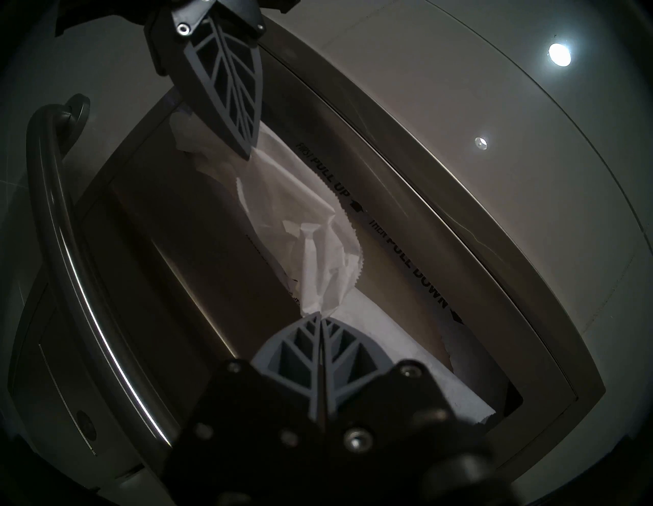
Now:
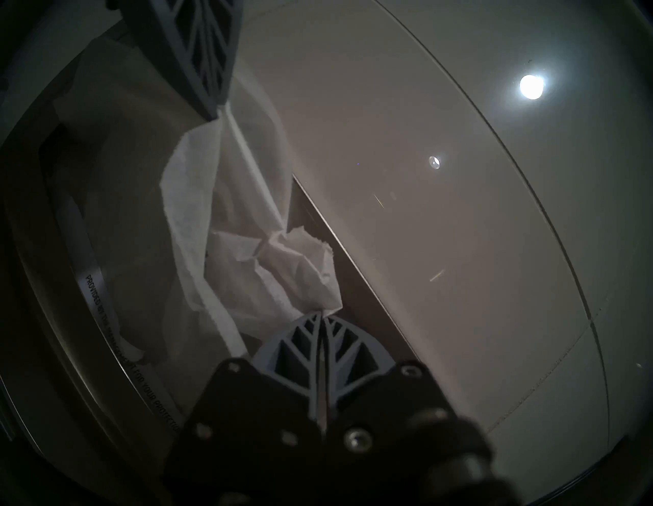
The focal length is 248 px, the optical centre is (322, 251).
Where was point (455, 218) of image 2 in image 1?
[532, 155]
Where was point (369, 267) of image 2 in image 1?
[476, 198]
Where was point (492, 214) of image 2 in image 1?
[556, 150]
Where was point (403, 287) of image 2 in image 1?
[504, 210]
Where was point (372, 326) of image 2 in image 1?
[488, 239]
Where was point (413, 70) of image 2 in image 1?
[475, 53]
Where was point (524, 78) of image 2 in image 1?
[552, 48]
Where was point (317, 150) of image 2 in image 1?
[421, 118]
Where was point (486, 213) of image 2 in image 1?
[552, 150]
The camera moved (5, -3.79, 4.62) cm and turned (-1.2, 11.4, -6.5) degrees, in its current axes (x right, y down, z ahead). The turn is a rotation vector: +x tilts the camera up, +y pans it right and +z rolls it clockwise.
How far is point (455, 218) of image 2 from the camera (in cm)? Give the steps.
In image 1: (532, 155)
Lens distortion: too large to triangulate
Estimated depth: about 13.4 cm
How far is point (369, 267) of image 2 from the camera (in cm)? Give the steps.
In image 1: (476, 198)
Lens distortion: too large to triangulate
Estimated depth: about 13.0 cm
